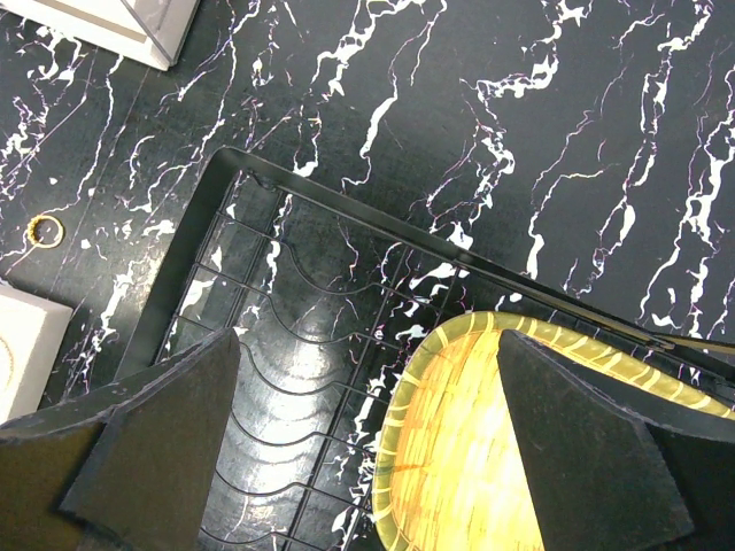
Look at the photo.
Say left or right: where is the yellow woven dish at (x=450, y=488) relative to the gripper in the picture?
right

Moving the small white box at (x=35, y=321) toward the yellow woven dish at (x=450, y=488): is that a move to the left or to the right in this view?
right

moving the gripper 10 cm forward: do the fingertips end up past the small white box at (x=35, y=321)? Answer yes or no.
yes

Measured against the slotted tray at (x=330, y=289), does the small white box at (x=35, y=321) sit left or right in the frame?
left

